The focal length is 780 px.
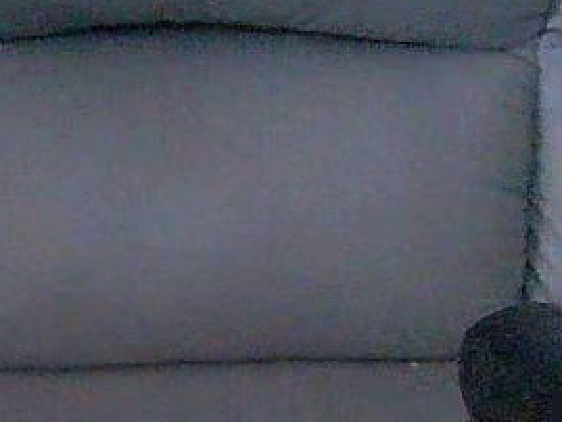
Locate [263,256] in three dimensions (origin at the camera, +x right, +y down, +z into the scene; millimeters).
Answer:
(-14, 35, 590)

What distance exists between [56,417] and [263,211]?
0.698ft

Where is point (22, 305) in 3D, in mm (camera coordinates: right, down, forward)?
(-188, 69, 546)

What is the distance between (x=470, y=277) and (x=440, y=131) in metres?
0.120

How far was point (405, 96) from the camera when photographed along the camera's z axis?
0.627m

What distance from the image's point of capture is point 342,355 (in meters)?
0.630

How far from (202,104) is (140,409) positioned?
0.226 m

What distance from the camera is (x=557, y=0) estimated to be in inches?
25.88

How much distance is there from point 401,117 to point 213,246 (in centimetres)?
17.6

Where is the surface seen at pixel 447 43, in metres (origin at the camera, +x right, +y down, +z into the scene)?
(0.125, -0.126, 0.639)

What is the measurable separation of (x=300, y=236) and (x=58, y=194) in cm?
18.3

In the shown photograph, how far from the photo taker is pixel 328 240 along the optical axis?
1.989ft

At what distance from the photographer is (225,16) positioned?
1.906 feet

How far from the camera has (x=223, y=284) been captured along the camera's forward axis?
0.583 meters

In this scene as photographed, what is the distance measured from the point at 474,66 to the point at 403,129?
3.05 inches

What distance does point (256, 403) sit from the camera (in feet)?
1.849

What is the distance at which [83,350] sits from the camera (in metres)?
0.561

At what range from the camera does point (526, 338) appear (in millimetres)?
92
